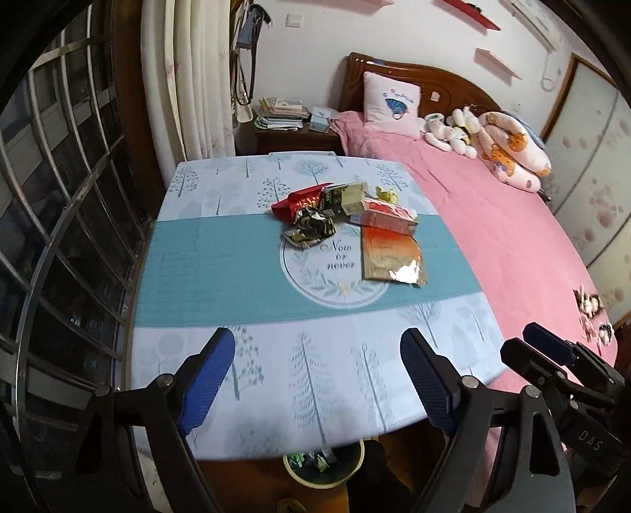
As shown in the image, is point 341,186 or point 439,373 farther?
point 341,186

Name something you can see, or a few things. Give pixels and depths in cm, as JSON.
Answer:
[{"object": "bed", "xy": [493, 221], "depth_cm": 86.5}, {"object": "table", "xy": [221, 253], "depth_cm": 39.7}]

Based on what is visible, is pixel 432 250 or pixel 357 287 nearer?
pixel 357 287

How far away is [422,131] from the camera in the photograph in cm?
127.3

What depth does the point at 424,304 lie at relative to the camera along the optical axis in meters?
0.39

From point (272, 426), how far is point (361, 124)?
4.420ft

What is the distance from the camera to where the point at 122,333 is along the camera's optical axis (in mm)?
557

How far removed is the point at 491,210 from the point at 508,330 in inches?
25.65

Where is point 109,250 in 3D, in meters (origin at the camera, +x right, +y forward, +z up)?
(-0.601, 0.526, 0.049)

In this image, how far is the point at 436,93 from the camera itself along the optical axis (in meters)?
1.17

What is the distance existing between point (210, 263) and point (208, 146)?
2.000 ft

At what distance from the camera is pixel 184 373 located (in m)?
0.08

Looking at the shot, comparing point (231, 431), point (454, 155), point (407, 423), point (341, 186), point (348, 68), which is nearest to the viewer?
point (231, 431)

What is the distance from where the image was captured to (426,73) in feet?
3.48

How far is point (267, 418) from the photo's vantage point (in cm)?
26.1

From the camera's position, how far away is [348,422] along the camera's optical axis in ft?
0.89

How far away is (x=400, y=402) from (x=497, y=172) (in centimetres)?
170.6

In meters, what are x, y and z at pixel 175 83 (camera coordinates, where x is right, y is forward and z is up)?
(-0.394, 0.456, 0.522)
